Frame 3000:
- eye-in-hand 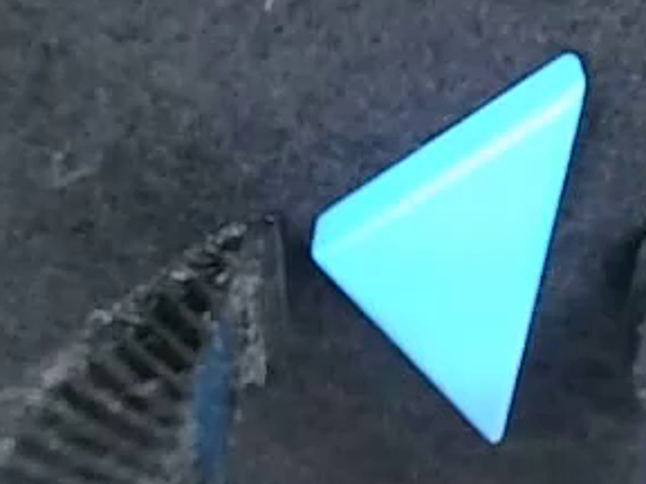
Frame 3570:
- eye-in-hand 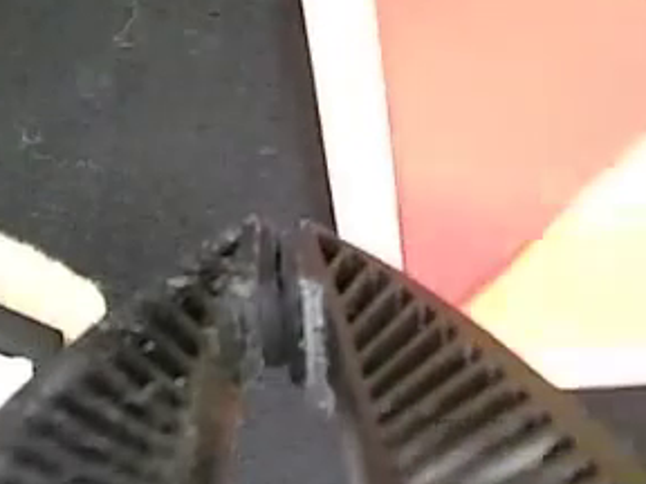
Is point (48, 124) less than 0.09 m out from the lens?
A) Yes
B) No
B
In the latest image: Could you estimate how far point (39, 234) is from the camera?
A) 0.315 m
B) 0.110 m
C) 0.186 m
C
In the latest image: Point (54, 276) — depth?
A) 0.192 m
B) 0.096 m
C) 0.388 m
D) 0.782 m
A
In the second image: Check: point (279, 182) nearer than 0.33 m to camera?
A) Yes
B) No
A
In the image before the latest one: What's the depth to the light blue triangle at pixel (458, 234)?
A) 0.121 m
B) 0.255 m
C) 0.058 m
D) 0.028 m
A
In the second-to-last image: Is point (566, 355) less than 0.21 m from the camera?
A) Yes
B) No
A
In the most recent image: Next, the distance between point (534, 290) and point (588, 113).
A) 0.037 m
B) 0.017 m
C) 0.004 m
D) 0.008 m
A
